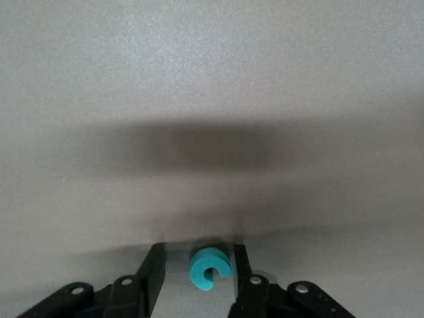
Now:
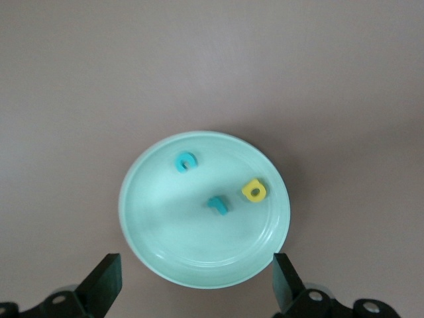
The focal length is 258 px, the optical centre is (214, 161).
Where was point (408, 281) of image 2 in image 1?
out of view
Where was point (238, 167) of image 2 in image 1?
out of view
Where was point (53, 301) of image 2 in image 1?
on the gripper
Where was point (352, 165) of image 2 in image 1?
[14, 218]
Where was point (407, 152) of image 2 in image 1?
[129, 216]
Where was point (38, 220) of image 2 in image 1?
out of view
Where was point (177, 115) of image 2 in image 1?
out of view
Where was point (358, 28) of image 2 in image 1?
out of view
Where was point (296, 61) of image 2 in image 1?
out of view
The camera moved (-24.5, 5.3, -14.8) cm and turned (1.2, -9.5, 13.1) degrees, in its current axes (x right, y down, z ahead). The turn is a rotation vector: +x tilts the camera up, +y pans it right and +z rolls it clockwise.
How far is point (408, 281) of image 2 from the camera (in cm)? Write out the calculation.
In image 1: out of view, so can't triangulate
Depth ≈ 34.1 cm
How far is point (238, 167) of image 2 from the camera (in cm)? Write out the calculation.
In image 1: out of view, so can't triangulate
Depth ≈ 30.9 cm
